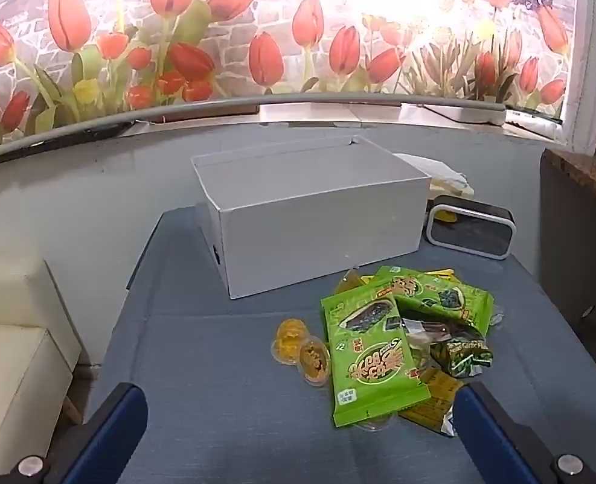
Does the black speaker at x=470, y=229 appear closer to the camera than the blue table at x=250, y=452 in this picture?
No.

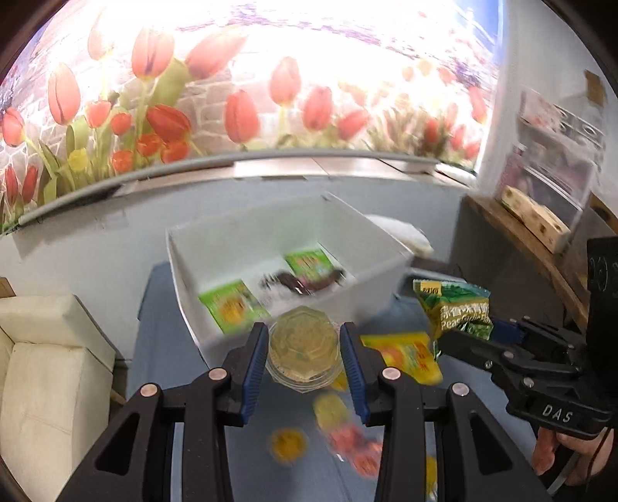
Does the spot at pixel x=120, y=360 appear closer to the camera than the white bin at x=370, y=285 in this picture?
No.

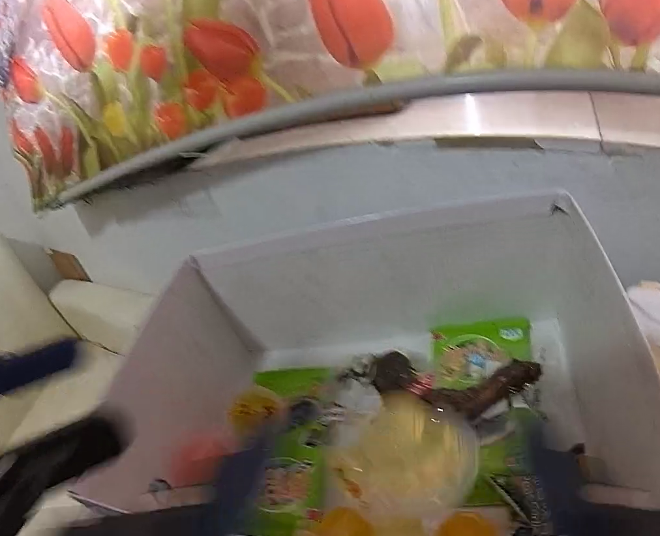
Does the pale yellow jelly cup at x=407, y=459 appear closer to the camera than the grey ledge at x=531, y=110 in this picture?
Yes.

